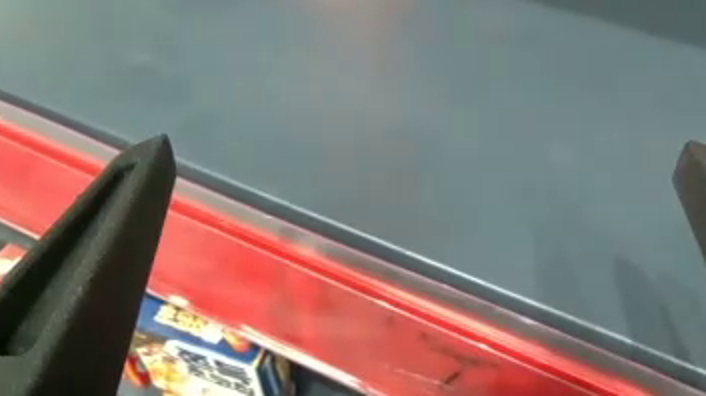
What's the camera's distance to the spot at (255, 27)?
A: 128 mm
B: 236 mm
-> B
Find out if the spot at (369, 261) is farther than 200 mm from the camera
A: No
B: Yes
-> A
What's the depth to the spot at (115, 243)?
A: 96 mm
B: 145 mm
C: 221 mm
-> A
In this image, which is closer: the spot at (47, 141) or the spot at (609, 385)?
A: the spot at (47, 141)
B: the spot at (609, 385)
-> B
Depth estimate for the spot at (547, 113), please.
A: 438 mm
B: 207 mm
C: 46 mm
D: 98 mm
-> B
